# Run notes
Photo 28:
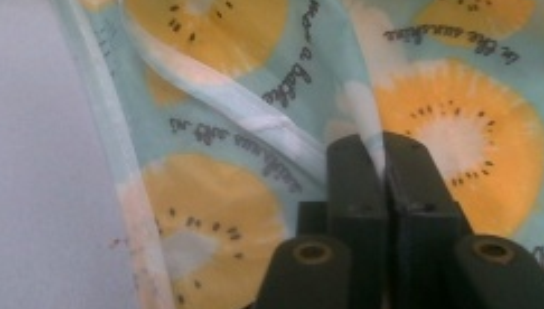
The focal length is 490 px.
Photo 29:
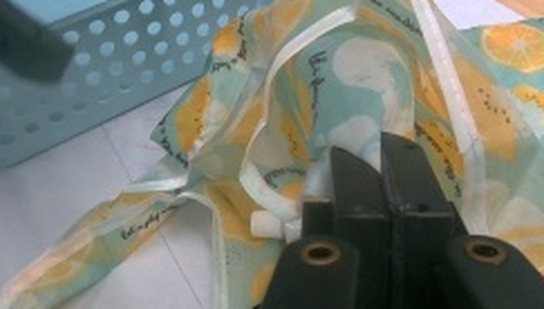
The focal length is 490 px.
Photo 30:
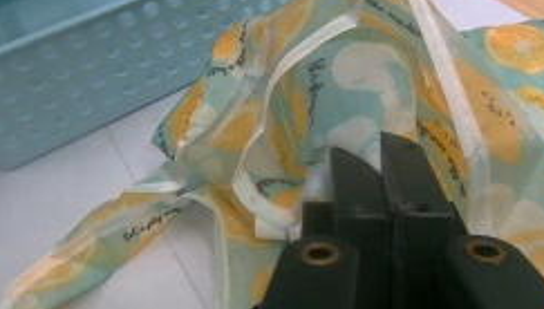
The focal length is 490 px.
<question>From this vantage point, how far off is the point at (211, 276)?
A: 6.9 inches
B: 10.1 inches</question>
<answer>B</answer>
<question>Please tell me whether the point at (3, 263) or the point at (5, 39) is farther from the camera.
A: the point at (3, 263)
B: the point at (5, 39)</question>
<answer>B</answer>
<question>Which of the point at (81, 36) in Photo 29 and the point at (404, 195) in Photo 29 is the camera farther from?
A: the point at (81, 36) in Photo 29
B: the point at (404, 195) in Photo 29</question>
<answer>A</answer>
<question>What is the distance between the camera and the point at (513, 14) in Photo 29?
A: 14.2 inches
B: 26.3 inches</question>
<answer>A</answer>
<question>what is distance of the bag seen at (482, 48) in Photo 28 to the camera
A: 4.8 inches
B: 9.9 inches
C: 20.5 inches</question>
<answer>A</answer>
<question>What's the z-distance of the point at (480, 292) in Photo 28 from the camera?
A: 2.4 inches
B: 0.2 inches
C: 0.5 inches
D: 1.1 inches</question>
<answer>A</answer>
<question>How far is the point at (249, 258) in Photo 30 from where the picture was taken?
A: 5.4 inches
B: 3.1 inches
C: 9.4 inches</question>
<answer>C</answer>
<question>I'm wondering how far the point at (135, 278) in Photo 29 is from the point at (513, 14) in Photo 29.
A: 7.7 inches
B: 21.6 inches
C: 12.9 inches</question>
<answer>C</answer>
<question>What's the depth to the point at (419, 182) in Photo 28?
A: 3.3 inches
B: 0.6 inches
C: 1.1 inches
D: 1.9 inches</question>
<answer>A</answer>
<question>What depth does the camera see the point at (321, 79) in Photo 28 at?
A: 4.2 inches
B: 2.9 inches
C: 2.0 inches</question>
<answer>A</answer>
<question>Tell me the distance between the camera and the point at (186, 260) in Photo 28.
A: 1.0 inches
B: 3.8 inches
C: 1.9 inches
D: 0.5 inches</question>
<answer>B</answer>
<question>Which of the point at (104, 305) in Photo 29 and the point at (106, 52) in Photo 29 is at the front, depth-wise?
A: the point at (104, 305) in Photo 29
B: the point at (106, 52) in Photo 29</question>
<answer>A</answer>
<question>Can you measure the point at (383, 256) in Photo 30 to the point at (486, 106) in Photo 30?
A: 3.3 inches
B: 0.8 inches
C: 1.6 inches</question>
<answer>A</answer>
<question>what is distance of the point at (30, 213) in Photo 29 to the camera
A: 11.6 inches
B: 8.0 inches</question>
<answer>A</answer>
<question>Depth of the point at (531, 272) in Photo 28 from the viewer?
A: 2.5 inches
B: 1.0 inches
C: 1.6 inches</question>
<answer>A</answer>
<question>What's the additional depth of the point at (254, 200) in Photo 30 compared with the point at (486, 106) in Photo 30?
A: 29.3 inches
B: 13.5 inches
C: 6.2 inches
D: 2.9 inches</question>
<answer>D</answer>
